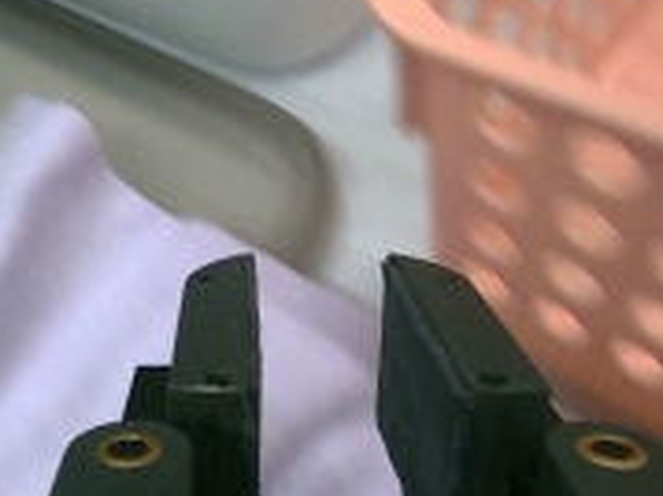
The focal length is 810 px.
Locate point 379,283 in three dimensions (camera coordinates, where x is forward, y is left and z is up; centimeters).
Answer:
(18.4, -1.0, -0.8)

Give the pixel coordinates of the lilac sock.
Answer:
(79, 327)

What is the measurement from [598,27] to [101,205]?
12.1 centimetres

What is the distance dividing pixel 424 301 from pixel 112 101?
0.536 ft

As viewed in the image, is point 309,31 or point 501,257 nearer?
point 501,257

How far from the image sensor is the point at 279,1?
0.655 feet

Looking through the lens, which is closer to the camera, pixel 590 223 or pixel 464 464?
pixel 464 464

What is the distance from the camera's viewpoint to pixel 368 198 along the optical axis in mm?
197

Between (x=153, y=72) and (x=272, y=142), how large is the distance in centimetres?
4.6

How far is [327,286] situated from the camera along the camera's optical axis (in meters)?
0.182

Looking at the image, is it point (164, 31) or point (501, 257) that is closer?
point (501, 257)

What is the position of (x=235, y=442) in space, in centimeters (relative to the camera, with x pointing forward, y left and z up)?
(7.4, 0.9, -1.8)

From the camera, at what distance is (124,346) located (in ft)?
0.566

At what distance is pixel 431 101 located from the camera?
0.123m

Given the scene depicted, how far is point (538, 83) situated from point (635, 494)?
2.20 inches

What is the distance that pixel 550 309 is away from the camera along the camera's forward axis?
0.482ft

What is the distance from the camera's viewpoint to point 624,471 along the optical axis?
67 millimetres

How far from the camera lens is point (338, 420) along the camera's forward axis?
16.4 centimetres
